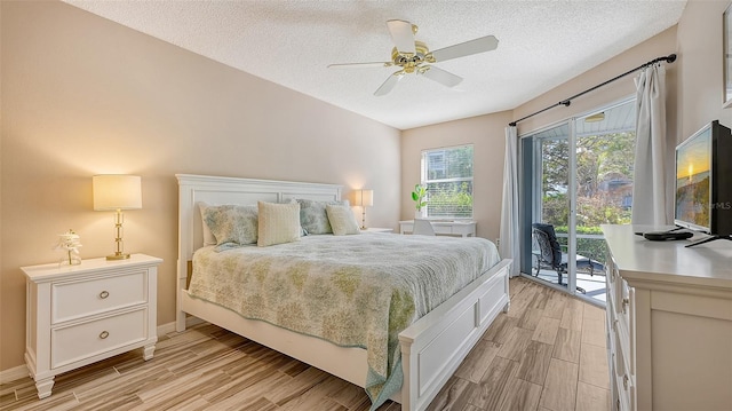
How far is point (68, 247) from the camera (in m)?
2.066
